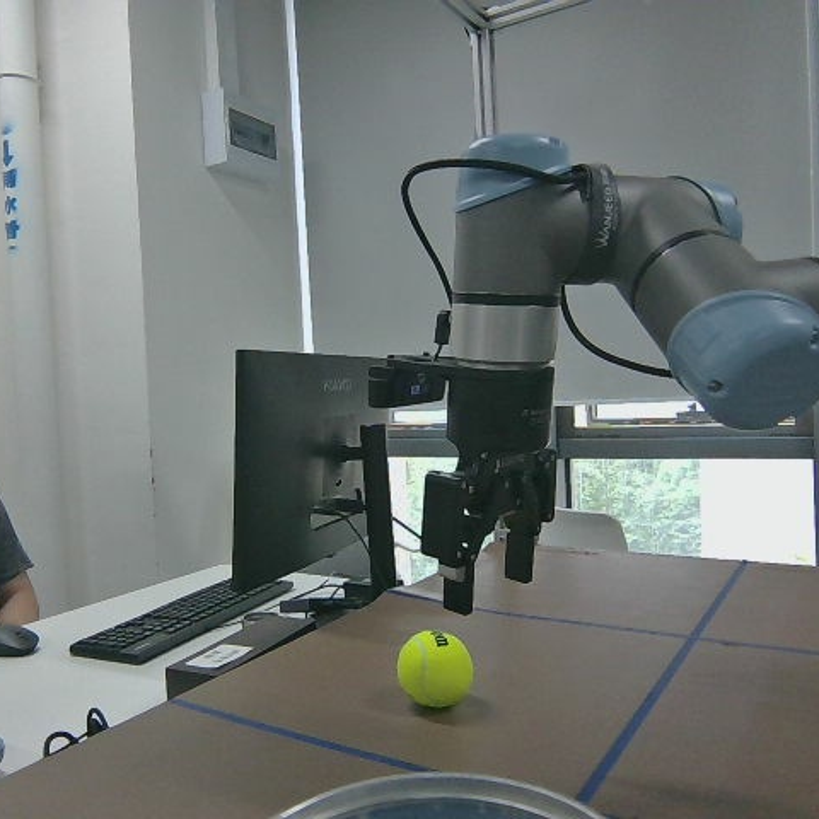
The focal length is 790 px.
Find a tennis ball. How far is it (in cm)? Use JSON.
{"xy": [434, 657], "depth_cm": 70.8}
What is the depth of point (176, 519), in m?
2.43
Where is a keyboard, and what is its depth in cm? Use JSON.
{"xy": [152, 632], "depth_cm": 125.6}
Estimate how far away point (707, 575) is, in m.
1.12
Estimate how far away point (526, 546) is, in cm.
60.8
